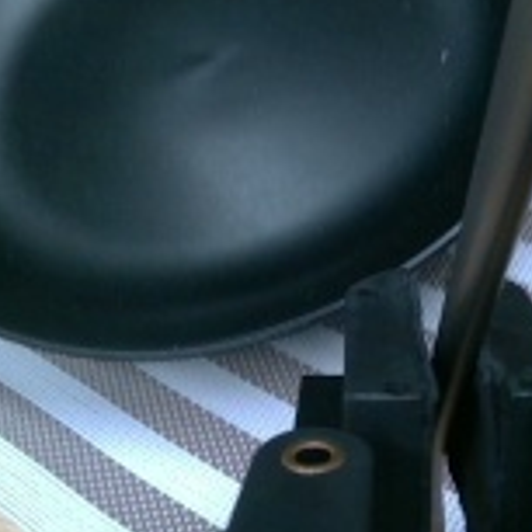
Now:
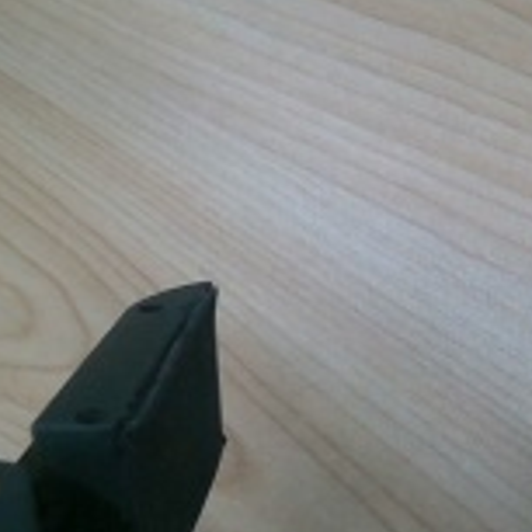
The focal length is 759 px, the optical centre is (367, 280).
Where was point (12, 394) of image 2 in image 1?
out of view
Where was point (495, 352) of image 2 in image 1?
out of view
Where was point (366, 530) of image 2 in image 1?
out of view
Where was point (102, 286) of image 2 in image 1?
out of view
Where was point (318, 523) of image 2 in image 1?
out of view
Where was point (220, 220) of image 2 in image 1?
out of view
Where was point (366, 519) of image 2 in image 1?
out of view
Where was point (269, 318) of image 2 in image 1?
out of view
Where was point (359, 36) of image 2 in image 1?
out of view
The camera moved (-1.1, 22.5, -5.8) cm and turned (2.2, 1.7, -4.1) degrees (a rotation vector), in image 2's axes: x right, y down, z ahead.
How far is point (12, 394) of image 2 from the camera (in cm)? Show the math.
Same point in image 1: out of view, so can't triangulate
Estimated depth ≈ 13.3 cm
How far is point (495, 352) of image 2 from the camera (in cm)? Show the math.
Same point in image 1: out of view, so can't triangulate
Estimated depth ≈ 13.1 cm
